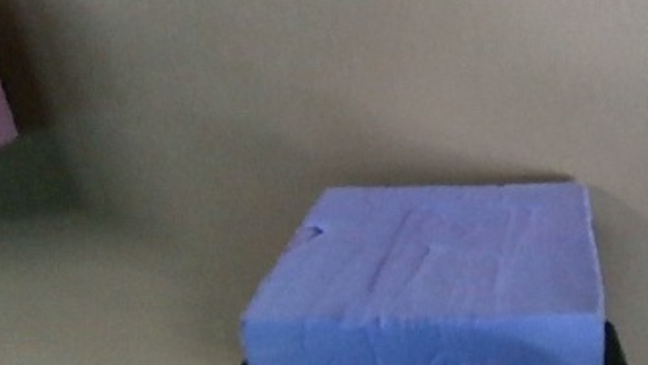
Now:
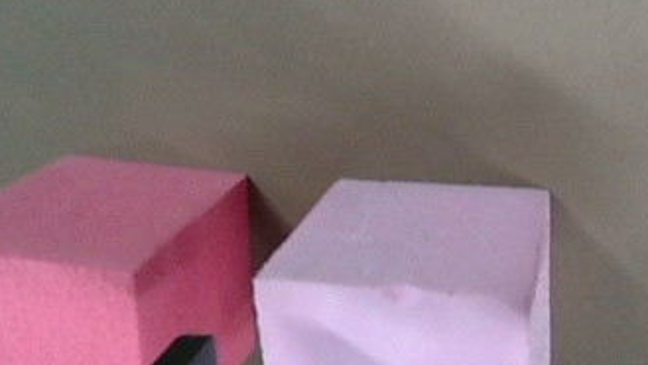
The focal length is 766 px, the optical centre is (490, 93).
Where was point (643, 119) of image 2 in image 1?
out of view
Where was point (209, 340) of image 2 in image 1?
on the gripper
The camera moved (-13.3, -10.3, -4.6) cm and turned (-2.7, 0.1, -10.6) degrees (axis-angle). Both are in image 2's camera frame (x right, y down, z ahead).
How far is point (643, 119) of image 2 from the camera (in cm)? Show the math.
Same point in image 1: out of view, so can't triangulate
Estimated depth ≈ 20.7 cm
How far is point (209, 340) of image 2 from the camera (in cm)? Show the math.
Same point in image 1: it moves with the camera, so can't triangulate
Estimated depth ≈ 14.7 cm
